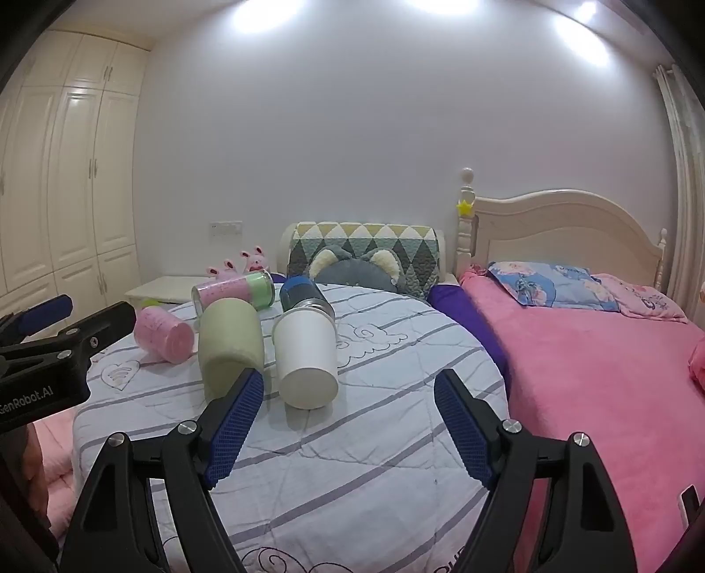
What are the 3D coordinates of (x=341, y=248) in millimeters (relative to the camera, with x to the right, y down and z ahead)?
(-26, -219, 1109)

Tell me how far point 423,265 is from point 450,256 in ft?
0.82

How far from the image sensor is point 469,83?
2.969ft

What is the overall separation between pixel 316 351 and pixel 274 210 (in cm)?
126.7

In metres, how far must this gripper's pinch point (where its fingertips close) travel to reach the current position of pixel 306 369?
0.09

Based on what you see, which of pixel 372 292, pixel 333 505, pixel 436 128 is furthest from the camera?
pixel 436 128

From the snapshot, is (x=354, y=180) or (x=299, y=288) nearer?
(x=299, y=288)

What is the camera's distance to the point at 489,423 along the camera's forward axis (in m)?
0.07

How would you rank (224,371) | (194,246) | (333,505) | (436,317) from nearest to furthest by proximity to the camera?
1. (333,505)
2. (224,371)
3. (436,317)
4. (194,246)

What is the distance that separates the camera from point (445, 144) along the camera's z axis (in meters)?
1.06

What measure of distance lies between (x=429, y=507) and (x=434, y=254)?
1067mm

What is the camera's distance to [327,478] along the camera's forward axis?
0.525ft

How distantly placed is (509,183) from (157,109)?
7.405 ft

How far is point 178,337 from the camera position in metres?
0.28

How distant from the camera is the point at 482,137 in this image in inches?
39.69

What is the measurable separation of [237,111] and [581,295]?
1.93 meters

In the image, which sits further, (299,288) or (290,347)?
(299,288)

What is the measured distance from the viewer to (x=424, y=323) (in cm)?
39.7

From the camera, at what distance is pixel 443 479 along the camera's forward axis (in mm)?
153

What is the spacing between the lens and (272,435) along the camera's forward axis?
0.20m

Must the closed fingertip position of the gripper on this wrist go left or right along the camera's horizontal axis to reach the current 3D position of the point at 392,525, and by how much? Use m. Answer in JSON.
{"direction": "right", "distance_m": 0.027}

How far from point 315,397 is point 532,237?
53.64 inches

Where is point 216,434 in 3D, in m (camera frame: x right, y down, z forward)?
(-0.040, 0.041, 0.070)

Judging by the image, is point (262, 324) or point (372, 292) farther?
point (372, 292)

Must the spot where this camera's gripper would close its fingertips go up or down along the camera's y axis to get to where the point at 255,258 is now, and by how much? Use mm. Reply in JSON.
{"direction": "up", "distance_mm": 206}

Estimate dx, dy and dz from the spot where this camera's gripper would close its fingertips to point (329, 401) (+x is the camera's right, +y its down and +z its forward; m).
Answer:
(-0.017, 0.053, 0.103)

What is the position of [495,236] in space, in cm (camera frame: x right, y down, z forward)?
(71.6, -31.8, 114.7)
